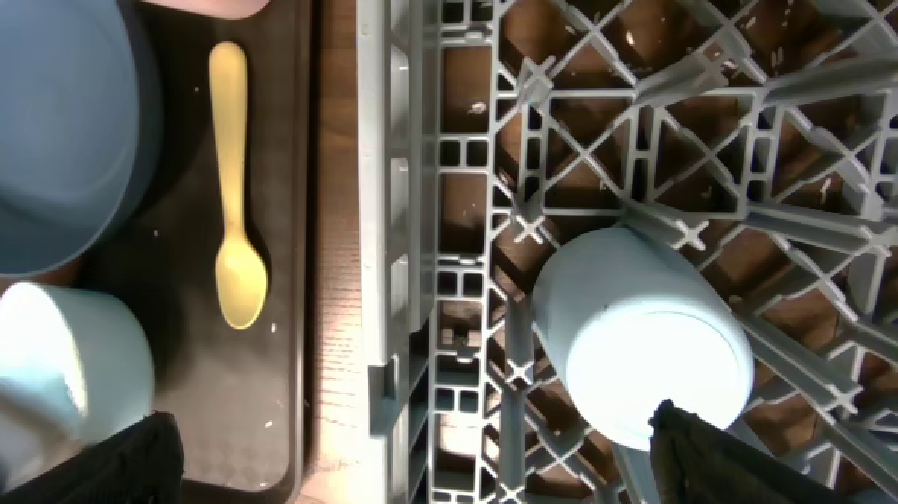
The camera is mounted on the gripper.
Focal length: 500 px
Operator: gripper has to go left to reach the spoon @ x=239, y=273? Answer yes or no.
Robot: yes
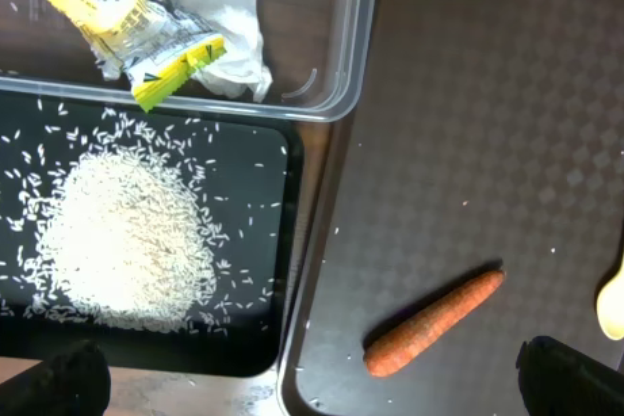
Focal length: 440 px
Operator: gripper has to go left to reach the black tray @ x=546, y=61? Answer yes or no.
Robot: no
